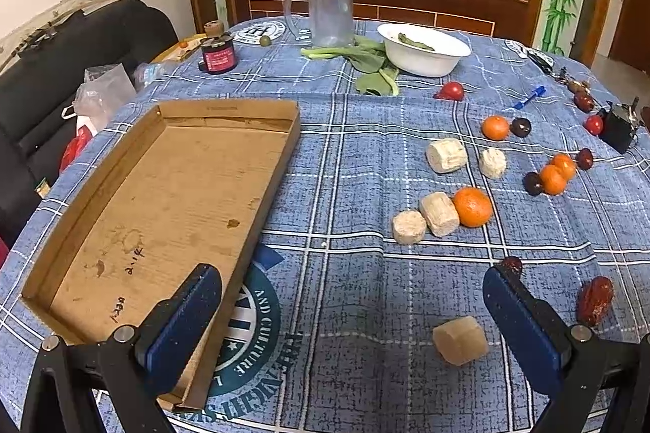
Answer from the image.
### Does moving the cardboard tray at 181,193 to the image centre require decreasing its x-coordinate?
no

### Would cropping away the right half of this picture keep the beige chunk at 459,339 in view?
no

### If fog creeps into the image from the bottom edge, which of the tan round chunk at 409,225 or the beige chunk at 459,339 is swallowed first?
the beige chunk

